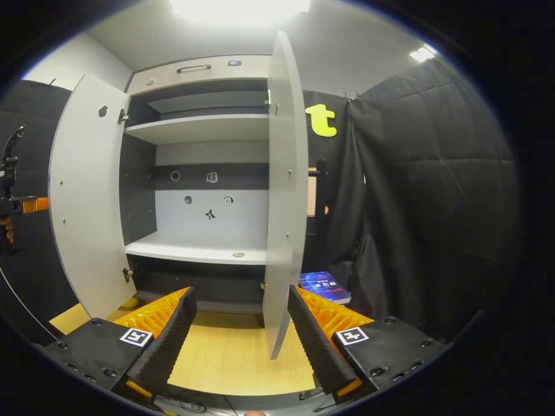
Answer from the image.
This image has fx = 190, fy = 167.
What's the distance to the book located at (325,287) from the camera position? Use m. 0.693
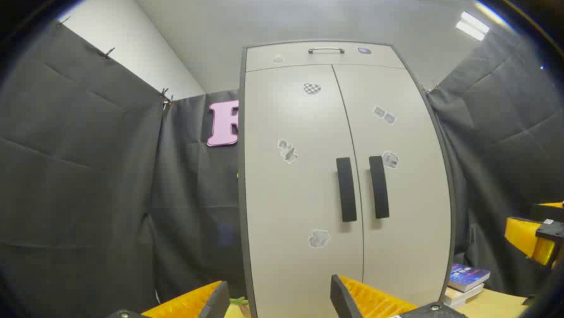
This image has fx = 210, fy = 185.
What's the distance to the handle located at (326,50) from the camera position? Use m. 0.581
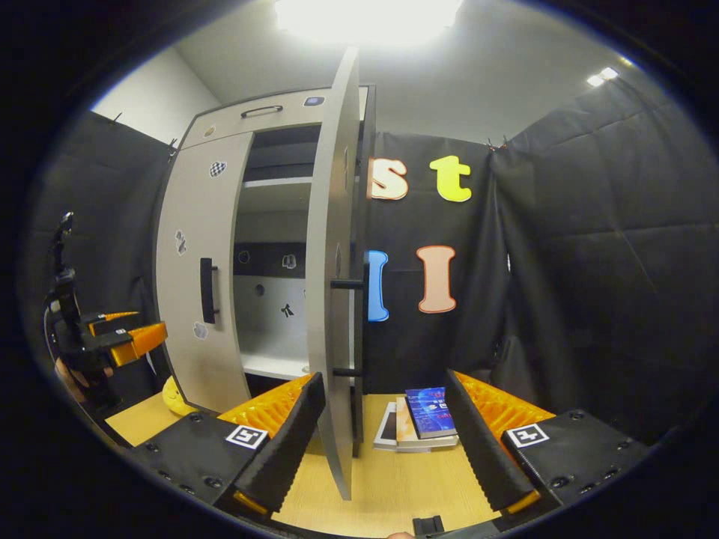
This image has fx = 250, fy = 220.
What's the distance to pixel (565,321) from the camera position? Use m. 0.541
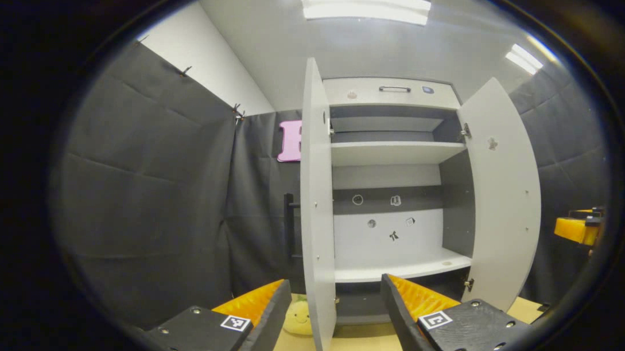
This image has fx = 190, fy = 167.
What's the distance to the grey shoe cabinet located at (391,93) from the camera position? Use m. 0.253
